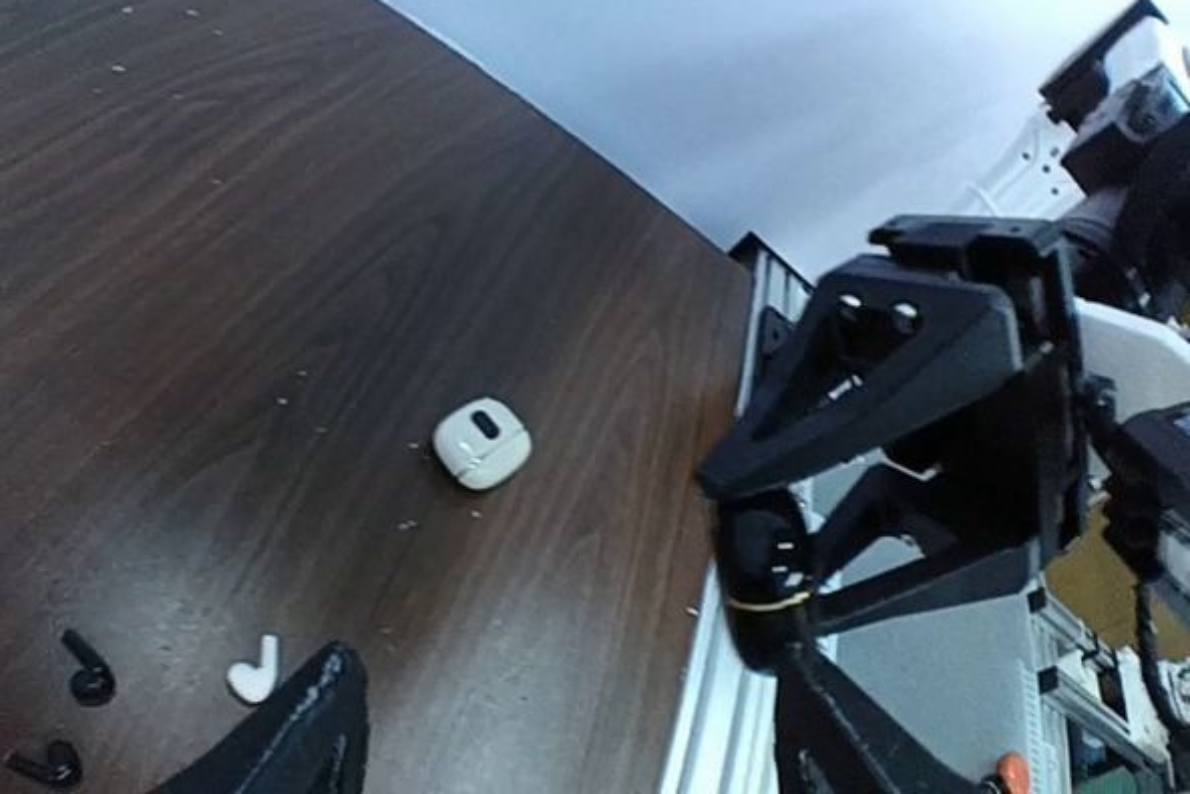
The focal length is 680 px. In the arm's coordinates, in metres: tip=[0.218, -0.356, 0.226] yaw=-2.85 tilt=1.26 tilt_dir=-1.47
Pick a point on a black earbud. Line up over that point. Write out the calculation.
Black earbud: pixel (93, 684)
Going straight down, the gripper lands at: (306, 775)
Gap right in the picture ≈ -0.095 m
Gap up in the picture ≈ 0.012 m
Picture right, in the arm's axes = (cos(yaw), sin(yaw)) = (cos(-2.85), sin(-2.85)) = (-0.958, -0.287)
Picture up, in the arm's axes = (-sin(yaw), cos(yaw)) = (0.287, -0.958)
Move = gap right × picture right + gap up × picture up = -0.095 × (-0.958, -0.287) + 0.012 × (0.287, -0.958) = (0.094, 0.016) m
New position = tip + move = (0.218, -0.356) + (0.094, 0.016) = (0.312, -0.340) m
Distance to move = √(0.094² + 0.016²) = 0.095 m
Lined up already (within 0.02 m)? 0.095 ≥ 0.02, so no
